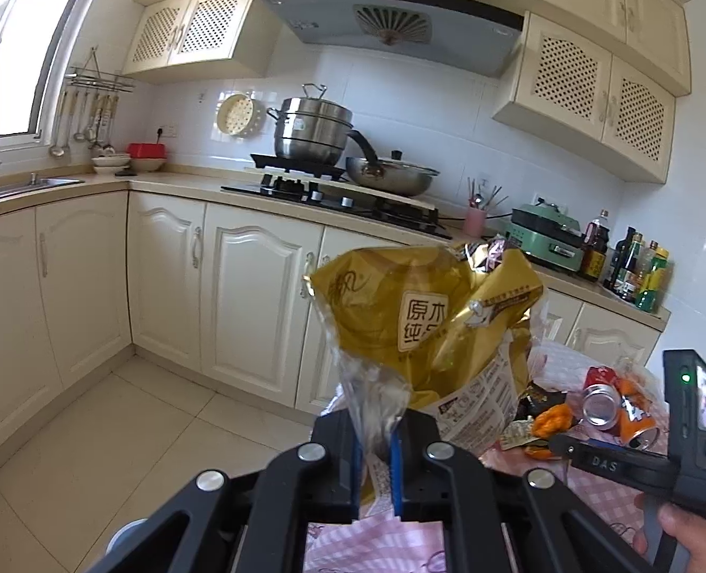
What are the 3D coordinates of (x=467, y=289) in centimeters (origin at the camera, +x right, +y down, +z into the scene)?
(4.9, 0.1, 13.6)

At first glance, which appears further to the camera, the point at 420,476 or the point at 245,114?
the point at 245,114

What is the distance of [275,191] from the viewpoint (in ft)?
3.631

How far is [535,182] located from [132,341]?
6.363 ft

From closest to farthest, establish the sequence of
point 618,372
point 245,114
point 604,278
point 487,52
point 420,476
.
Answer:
point 420,476 → point 618,372 → point 487,52 → point 604,278 → point 245,114

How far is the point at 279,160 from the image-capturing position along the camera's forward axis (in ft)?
3.442

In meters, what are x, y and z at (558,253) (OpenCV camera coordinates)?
(0.658, -0.117, 0.899)

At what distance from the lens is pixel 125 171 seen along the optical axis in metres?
1.249

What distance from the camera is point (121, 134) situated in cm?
132.1

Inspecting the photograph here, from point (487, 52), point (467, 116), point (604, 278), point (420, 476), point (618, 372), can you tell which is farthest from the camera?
point (467, 116)

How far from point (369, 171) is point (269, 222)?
351mm

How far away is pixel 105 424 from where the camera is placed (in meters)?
0.850

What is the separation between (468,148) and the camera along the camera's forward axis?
4.160 ft

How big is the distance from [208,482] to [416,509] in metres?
0.052

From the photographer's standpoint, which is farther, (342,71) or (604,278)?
(342,71)

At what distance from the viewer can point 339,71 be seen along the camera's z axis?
50.17 inches

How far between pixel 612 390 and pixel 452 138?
49.29 inches

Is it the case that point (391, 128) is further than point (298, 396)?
Yes

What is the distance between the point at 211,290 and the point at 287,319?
29.1 centimetres

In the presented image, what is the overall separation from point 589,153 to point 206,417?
1.902 metres

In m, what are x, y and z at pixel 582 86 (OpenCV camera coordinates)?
(0.831, -0.769, 0.818)

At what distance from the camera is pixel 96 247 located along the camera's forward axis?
2.992 ft

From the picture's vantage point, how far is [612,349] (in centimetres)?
82.8
